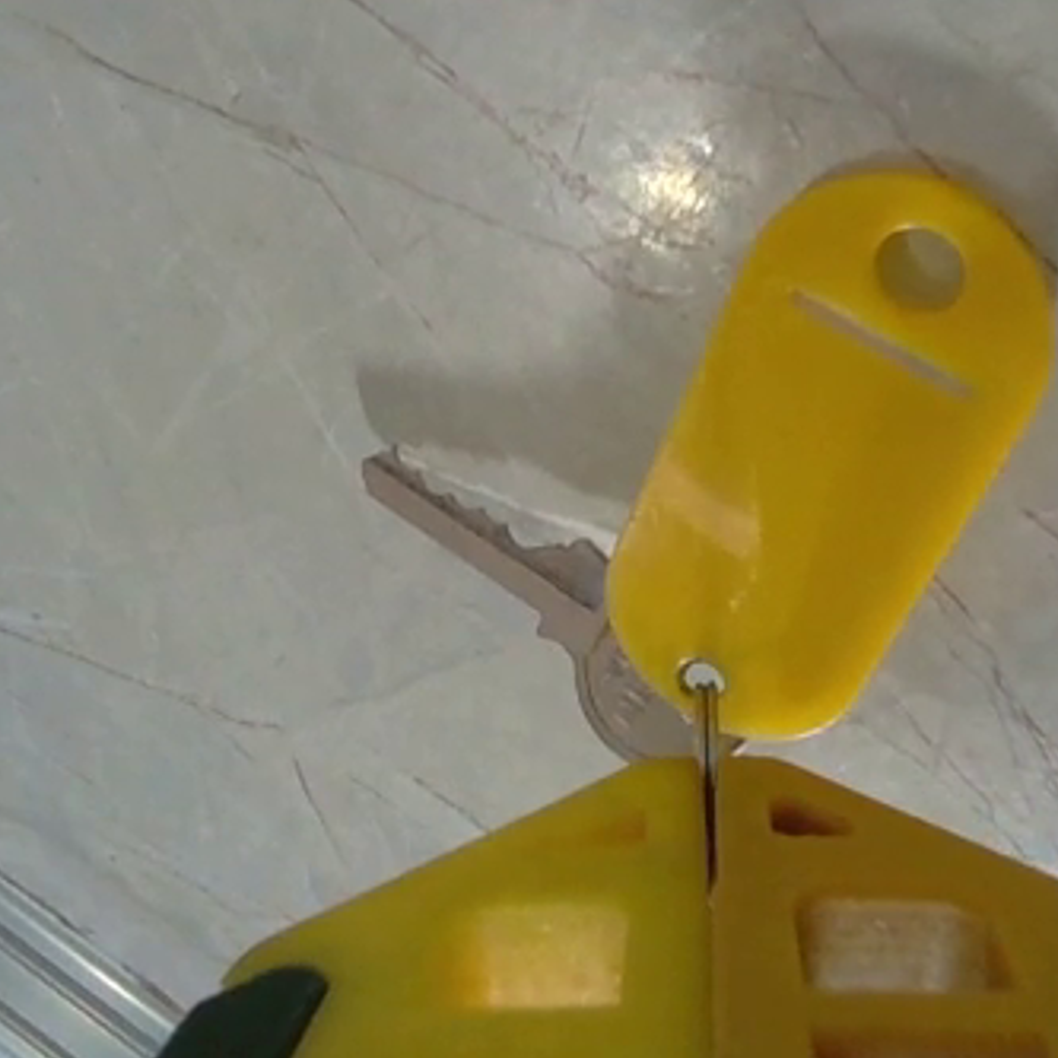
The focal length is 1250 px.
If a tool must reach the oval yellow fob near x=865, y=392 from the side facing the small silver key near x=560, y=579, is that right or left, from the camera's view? left
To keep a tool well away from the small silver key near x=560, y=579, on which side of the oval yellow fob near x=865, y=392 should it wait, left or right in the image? right
